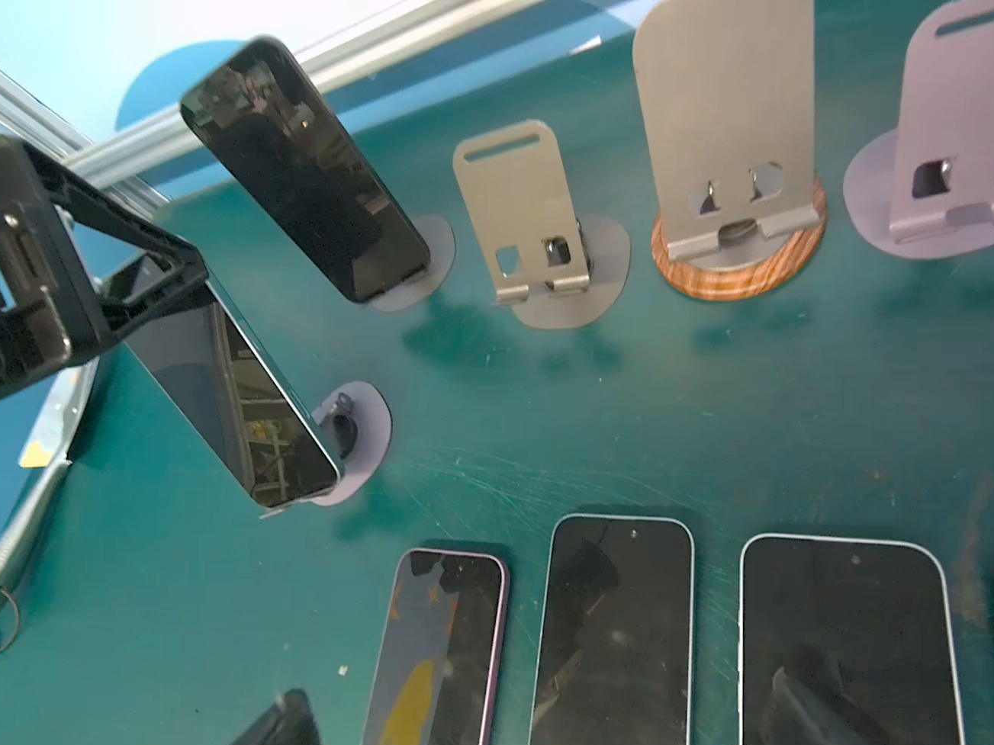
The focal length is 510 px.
<question>Hooking the phone stand at column 956, row 179 and towing it leftward across the picture would take it which way, toward the centre or away from the centre?
A) away from the centre
B) toward the centre</question>
<answer>B</answer>
<question>To reach the phone stand at column 956, row 179 from the image centre, should the gripper move towards or away from the image's left edge?
A) towards
B) away from</question>
<answer>B</answer>
